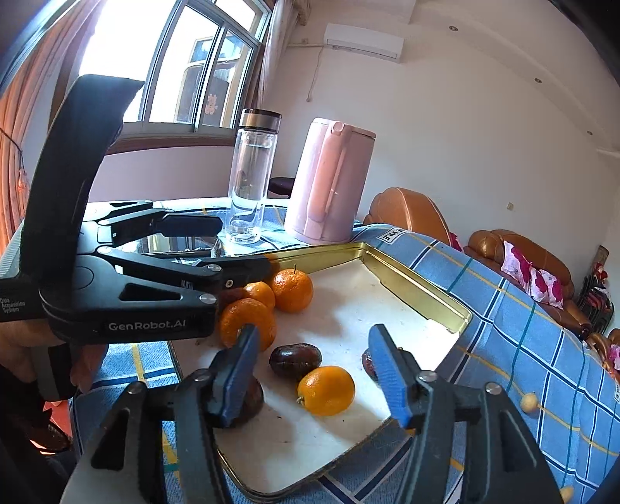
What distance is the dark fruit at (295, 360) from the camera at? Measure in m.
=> ~0.158 meters.
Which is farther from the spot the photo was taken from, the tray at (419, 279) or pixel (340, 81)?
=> Pixel (340, 81).
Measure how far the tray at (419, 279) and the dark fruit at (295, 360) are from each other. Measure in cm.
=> ~20.6 centimeters.
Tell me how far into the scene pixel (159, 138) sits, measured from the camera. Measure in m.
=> ~0.972 meters.
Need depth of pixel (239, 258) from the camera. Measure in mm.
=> ~137 millimeters.
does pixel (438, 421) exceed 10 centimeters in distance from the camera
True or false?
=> False.
